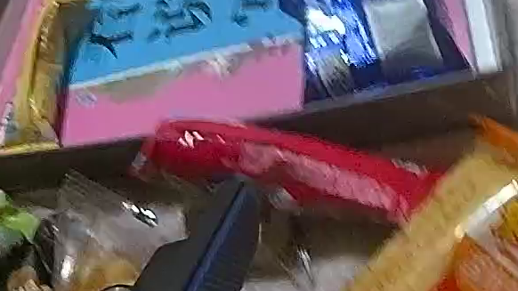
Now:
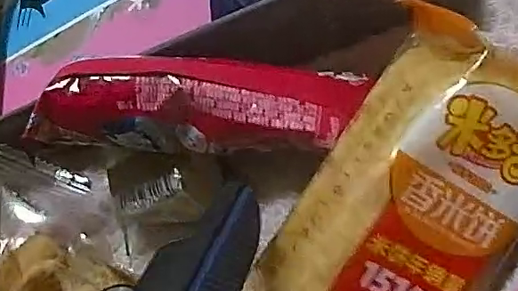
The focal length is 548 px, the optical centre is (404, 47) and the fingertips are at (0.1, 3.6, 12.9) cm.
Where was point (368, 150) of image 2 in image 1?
[437, 229]
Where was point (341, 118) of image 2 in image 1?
[409, 200]
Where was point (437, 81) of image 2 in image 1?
[494, 184]
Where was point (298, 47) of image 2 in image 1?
[373, 136]
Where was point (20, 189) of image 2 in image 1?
[86, 214]
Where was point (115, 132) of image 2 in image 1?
[213, 183]
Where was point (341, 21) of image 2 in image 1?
[414, 123]
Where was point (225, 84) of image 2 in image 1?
[319, 161]
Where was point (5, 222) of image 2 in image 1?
[73, 242]
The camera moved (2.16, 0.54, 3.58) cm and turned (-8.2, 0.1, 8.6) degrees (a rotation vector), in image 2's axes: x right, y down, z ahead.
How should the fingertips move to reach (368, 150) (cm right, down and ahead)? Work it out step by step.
In image 1: (437, 229)
Lens distortion: small
With the camera's turn undone = (437, 229) rotated by (8.2, -0.1, -8.6) degrees = (455, 139)
Shift in x = 455 − 368 = 87 px
Pixels from centre = 455 − 404 = 51 px
Depth = (focal length × move right − pixels from centre × move ahead) / shift = (548 × 2.16 − 51 × 3.58) / 87 = (1183.68 − 182.58) / 87 = 1001.1 / 87 = 11.5 cm
Right of the camera = (x − centre x) × depth / focal length = (368 − 404) × 11.5 / 548 = -0.8 cm
Down from the camera = (y − centre y) × depth / focal length = (150 − 47) × 11.5 / 548 = 2.2 cm
Offset = (right, down, depth) − fingertips = (-0.8, 2.2, 11.5) − (0.1, 3.6, 12.9) = (-0.9, -1.4, -1.4) cm
Between the fingers? maybe
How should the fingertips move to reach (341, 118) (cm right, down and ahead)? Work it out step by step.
In image 1: (409, 200)
Lens distortion: small
With the camera's turn undone = (409, 200) rotated by (8.2, -0.1, -8.6) degrees = (424, 116)
Shift in x = 424 − 341 = 83 px
Pixels from centre = 424 − 404 = 20 px
Depth = (focal length × move right − pixels from centre × move ahead) / shift = (548 × 2.16 − 20 × 3.58) / 83 = (1183.68 − 71.6) / 83 = 1112.08 / 83 = 13.4 cm
Right of the camera = (x − centre x) × depth / focal length = (341 − 404) × 13.4 / 548 = -1.5 cm
Down from the camera = (y − centre y) × depth / focal length = (118 − 47) × 13.4 / 548 = 1.7 cm
Offset = (right, down, depth) − fingertips = (-1.5, 1.7, 13.4) − (0.1, 3.6, 12.9) = (-1.6, -1.9, 0.5) cm
Between the fingers? maybe
